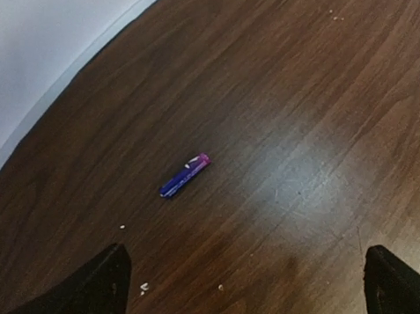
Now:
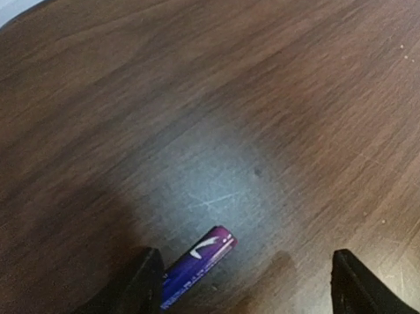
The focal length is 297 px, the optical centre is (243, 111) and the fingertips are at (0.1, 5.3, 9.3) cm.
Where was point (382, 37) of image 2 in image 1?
[312, 10]
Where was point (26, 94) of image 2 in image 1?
[96, 109]
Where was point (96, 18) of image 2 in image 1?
[122, 59]
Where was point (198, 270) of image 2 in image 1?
[187, 174]
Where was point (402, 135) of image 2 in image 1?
[332, 76]
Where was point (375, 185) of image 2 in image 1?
[309, 114]
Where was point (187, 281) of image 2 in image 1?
[181, 180]
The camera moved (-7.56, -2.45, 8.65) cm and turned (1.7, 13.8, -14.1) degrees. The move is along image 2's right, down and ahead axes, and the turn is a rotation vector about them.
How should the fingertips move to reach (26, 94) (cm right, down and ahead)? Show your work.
Match in image 1: (96, 109)
Lens distortion: too large to triangulate
Depth ≈ 11.0 cm
Right of the camera ≈ -9.8 cm
Down from the camera ≈ -0.8 cm
Offset = (right, down, depth) - fingertips = (-9.8, -0.8, 11.0) - (0.1, 5.3, 9.3) = (-9.9, -6.1, 1.7) cm
Between the fingers? no
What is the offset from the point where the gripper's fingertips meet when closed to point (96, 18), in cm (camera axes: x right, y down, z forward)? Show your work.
Match in image 1: (122, 59)
Lens distortion: too large to triangulate
Depth ≈ 13.2 cm
Right of the camera ≈ -7.4 cm
Down from the camera ≈ -4.7 cm
Offset = (right, down, depth) - fingertips = (-7.4, -4.7, 13.2) - (0.1, 5.3, 9.3) = (-7.5, -10.0, 3.9) cm
Between the fingers? no
